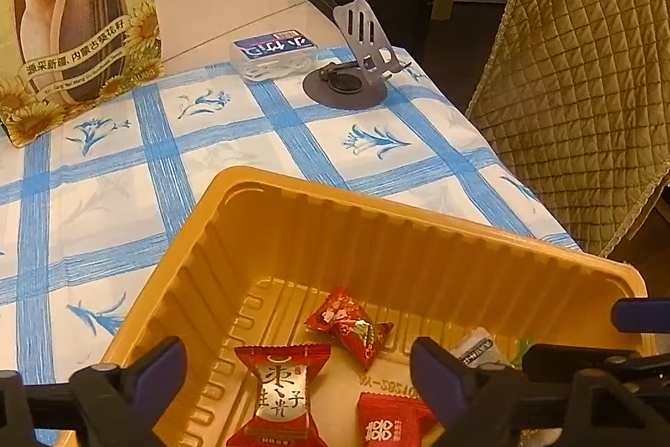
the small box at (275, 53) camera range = 18 inches
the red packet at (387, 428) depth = 8 inches
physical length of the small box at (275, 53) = 4 inches
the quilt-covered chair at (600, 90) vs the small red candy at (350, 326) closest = the small red candy
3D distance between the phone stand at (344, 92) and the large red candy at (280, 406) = 13 inches
